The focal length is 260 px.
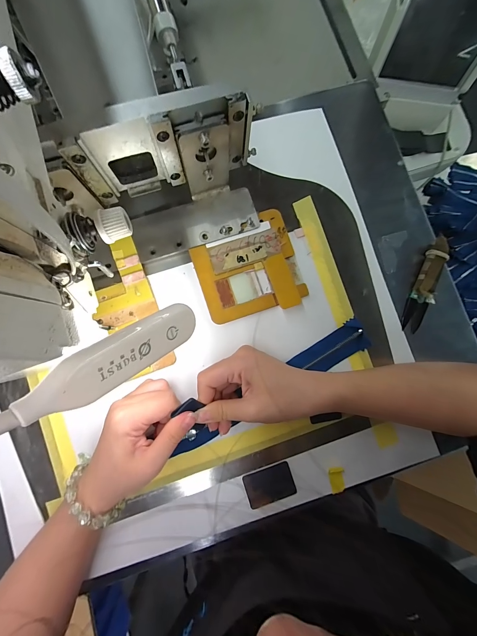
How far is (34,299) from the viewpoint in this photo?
4.28 inches

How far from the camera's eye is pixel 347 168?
13.01 inches

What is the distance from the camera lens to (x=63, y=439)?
28.0cm

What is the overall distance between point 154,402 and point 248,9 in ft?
1.564

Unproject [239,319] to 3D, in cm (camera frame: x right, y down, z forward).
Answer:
(0.1, 0.2, 29.9)

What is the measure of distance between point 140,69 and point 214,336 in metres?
0.251

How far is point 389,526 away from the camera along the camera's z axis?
0.620 meters

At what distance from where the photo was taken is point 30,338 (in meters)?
0.101

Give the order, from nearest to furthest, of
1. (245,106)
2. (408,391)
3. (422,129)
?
(245,106) < (408,391) < (422,129)

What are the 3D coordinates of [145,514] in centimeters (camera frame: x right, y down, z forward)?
(-10.5, 22.3, 29.9)

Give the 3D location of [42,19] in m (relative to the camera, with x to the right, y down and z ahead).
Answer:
(-0.170, -0.258, 0.229)

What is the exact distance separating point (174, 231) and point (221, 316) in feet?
0.358

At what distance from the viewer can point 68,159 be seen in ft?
0.677

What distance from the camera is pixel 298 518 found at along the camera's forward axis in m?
0.331

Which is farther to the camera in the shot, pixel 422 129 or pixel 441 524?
pixel 441 524

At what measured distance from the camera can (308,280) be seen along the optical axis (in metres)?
0.309

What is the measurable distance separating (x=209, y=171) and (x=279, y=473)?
326 mm

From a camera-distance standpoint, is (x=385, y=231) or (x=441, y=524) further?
(x=441, y=524)

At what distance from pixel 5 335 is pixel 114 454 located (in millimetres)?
159

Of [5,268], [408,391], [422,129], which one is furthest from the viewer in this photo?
[422,129]

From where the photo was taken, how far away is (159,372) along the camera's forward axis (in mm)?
286

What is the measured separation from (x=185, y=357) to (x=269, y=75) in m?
0.365
